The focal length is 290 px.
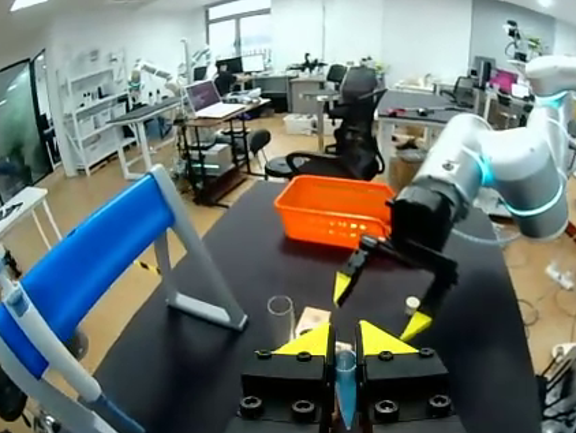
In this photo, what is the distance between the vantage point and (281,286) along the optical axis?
524 millimetres

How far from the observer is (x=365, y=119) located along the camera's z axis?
62.69 inches

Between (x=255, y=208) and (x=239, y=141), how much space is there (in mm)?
2370

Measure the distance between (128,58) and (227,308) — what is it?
17.195 feet

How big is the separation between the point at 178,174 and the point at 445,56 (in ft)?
14.89

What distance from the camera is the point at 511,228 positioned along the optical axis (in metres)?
1.72

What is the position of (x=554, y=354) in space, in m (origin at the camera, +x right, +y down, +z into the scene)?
(1.249, 0.698, 0.832)

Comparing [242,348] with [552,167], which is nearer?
[552,167]

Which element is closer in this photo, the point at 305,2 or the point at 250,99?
the point at 250,99

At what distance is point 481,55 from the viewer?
11.888ft

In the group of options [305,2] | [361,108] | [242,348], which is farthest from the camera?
[305,2]

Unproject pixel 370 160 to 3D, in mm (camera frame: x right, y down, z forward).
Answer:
(469, -325, 1600)

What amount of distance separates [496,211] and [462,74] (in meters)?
3.55

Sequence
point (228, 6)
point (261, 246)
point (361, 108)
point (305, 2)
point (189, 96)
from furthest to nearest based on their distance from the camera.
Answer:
point (228, 6)
point (305, 2)
point (189, 96)
point (361, 108)
point (261, 246)

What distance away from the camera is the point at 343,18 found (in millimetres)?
4125

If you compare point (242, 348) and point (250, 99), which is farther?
point (250, 99)

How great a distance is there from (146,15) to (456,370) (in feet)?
19.77

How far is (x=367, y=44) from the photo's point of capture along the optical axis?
422.5 cm

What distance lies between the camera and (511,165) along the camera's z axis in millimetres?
293

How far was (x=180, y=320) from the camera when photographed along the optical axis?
470 mm

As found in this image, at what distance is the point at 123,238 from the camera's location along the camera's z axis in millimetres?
283

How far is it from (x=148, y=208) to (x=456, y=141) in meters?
0.43

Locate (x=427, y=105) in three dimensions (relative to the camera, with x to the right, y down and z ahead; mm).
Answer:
(1035, -858, 1910)
